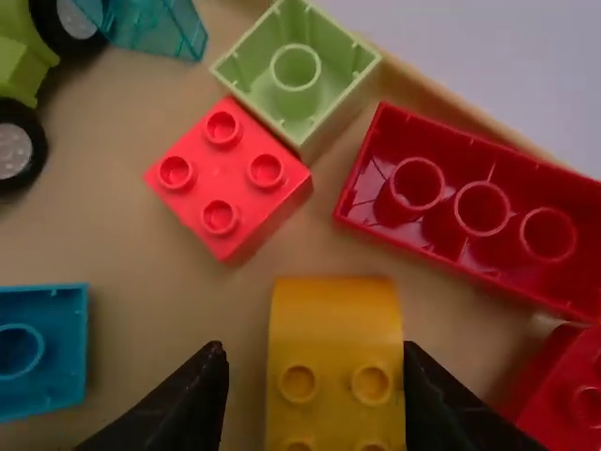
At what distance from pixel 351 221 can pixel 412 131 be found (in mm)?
27

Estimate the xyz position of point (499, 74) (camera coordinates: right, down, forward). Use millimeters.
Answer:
(61, -49, 116)

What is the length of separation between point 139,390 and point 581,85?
0.541 feet

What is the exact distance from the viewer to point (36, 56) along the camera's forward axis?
0.107 metres

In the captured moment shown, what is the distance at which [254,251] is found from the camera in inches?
4.21

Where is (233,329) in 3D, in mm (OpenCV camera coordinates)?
(-22, 29, 108)

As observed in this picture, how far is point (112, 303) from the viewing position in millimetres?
111

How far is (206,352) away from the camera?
8.3cm

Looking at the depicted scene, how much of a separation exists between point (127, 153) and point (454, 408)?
0.373ft

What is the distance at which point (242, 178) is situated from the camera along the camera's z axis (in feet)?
0.301

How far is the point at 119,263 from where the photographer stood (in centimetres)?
11.2

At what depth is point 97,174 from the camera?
11.7cm

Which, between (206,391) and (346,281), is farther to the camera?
(346,281)

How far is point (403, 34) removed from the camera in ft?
0.392

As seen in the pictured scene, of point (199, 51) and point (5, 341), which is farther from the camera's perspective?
point (199, 51)

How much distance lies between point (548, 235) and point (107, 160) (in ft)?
0.423

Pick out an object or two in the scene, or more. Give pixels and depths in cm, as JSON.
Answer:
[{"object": "hollow red brick", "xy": [470, 208], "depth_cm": 9.4}, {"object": "red square brick", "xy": [226, 179], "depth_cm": 9.2}, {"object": "teal brick", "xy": [42, 352], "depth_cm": 9.3}, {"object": "light green brick", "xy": [296, 76], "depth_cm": 10.2}]

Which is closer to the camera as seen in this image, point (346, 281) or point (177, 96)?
point (346, 281)
